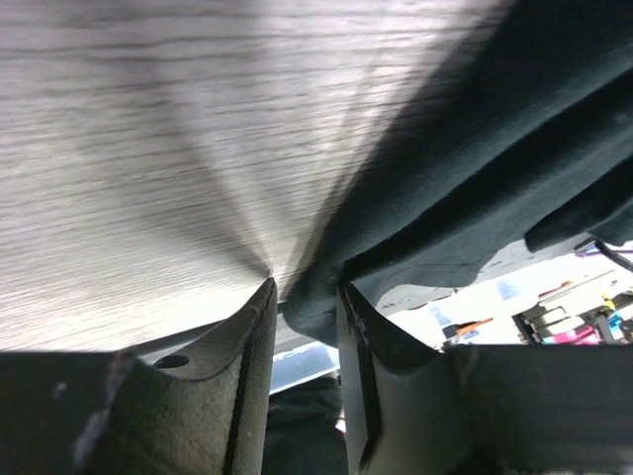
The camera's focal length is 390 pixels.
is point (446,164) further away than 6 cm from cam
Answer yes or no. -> Yes
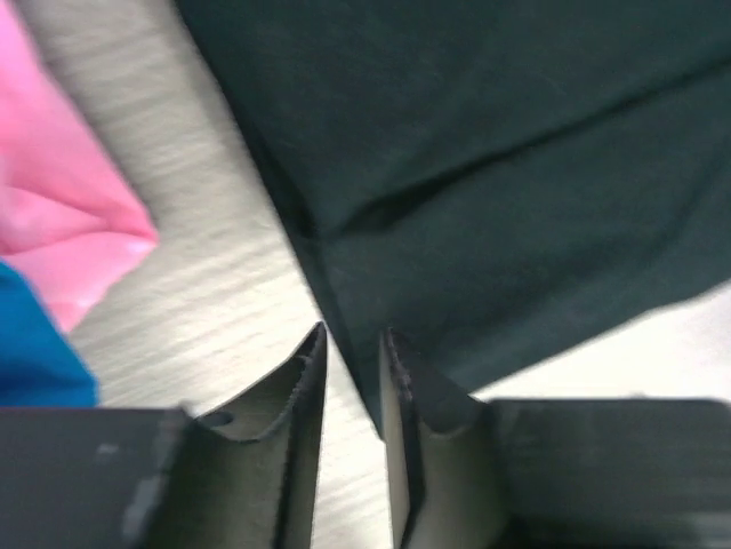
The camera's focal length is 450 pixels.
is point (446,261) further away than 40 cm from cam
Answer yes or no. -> No
